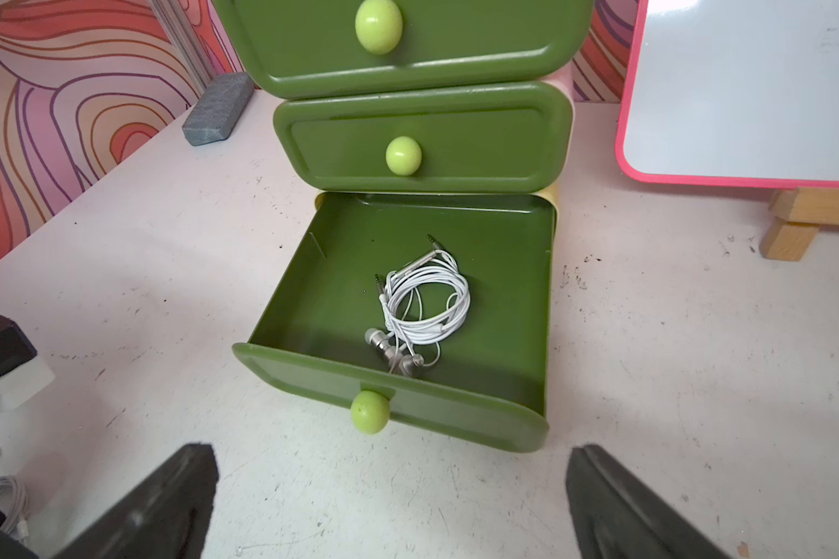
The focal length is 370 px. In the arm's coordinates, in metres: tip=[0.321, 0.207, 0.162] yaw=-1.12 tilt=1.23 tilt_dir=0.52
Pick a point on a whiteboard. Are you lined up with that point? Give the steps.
Whiteboard: at (799, 72)
Going straight down, the gripper lands at: (450, 553)
Error right in the image ~ 0.242 m
Error up in the image ~ 0.204 m
Image right, in the arm's axes = (cos(yaw), sin(yaw)) = (cos(-1.12), sin(-1.12)) = (0.436, -0.900)
Image up, in the arm's axes = (-sin(yaw), cos(yaw)) = (0.900, 0.436)
Move = error right * image right + error up * image up = 0.242 * (0.436, -0.900) + 0.204 * (0.900, 0.436) = (0.289, -0.129) m
Goal = tip + move = (0.321, 0.207) + (0.289, -0.129) = (0.610, 0.078) m
Length of the move = sqrt(0.289**2 + (-0.129)**2) = 0.316 m
Lined up (within 0.02 m)? 0.316 >= 0.02, so no
